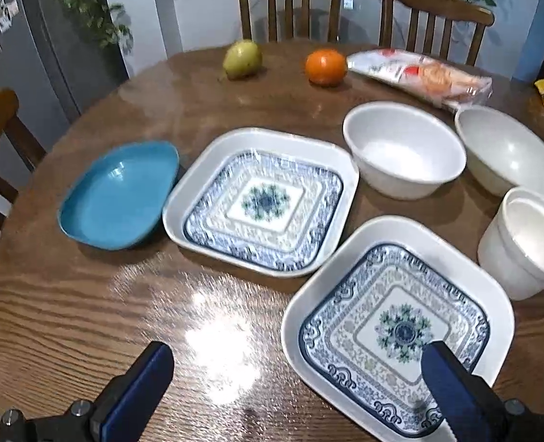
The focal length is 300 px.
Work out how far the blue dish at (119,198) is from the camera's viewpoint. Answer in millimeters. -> 278
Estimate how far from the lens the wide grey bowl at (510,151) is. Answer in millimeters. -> 278
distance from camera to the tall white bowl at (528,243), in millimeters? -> 199
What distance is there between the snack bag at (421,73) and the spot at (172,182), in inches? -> 14.3
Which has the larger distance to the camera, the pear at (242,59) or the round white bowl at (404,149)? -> pear
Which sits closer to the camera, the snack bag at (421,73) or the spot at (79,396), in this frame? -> spot at (79,396)
